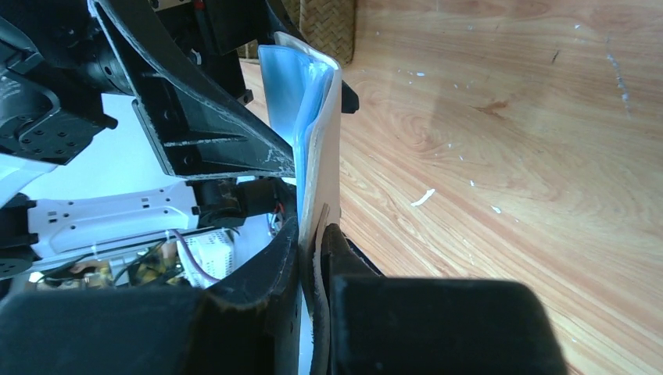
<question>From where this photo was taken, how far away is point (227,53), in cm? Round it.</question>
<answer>Roughly 23 centimeters</answer>
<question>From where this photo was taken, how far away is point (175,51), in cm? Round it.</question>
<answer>Roughly 16 centimeters</answer>
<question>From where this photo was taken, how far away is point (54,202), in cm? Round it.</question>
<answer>Roughly 42 centimeters</answer>
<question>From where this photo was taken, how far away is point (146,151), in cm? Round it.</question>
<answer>Roughly 75 centimeters</answer>
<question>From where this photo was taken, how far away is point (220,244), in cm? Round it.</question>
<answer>Roughly 101 centimeters</answer>
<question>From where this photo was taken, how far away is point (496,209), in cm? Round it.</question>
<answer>Roughly 24 centimeters</answer>
